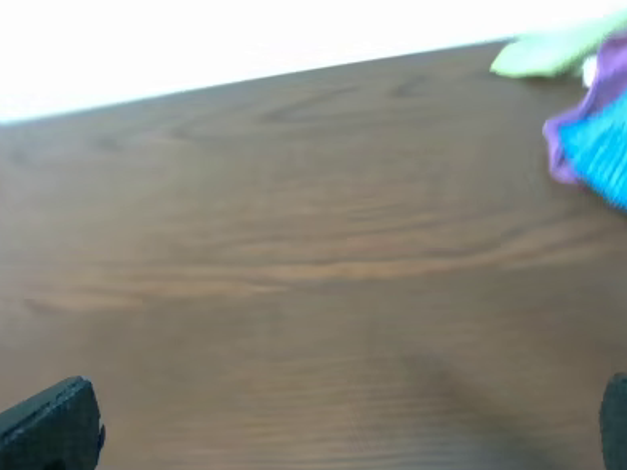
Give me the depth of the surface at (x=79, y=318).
38.1 cm
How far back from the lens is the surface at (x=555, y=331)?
28.7 cm
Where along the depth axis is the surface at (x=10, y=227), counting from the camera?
49.3 cm
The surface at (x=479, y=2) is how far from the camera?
55.9 cm
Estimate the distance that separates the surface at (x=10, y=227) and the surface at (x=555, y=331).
46.9 cm
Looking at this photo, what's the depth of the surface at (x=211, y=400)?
30.5 cm
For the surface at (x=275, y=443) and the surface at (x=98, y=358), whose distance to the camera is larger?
The surface at (x=98, y=358)
